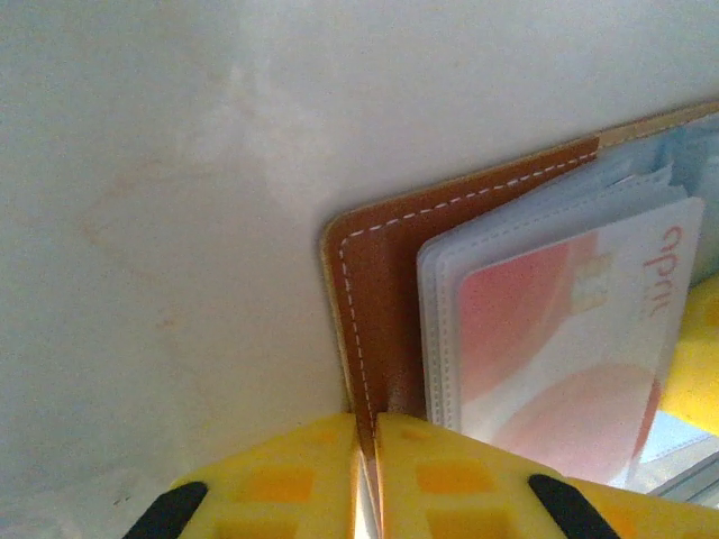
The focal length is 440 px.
What's the spatial distance between the spot at x=389, y=277 and the spot at x=346, y=104?
A: 27 mm B: 60 mm
A
what depth is the spot at x=346, y=104 at
A: 117 mm B: 31 mm C: 61 mm D: 16 mm
C
Less than 30 mm between the lens and the spot at x=389, y=277?
A: Yes B: No
B
Estimate how far the spot at x=249, y=442 lies from the spot at x=537, y=174 in the physical scene.
A: 70 mm B: 42 mm C: 196 mm D: 117 mm
A
does the spot at x=284, y=199 exceed 100 mm in distance from the camera
A: No B: Yes
A
Looking at this photo, what's the depth of the spot at x=201, y=253?
A: 60 mm B: 223 mm C: 116 mm D: 31 mm
A
How far does the spot at x=658, y=399 sit from the spot at x=284, y=199?
A: 884 mm B: 434 mm C: 213 mm D: 105 mm
D
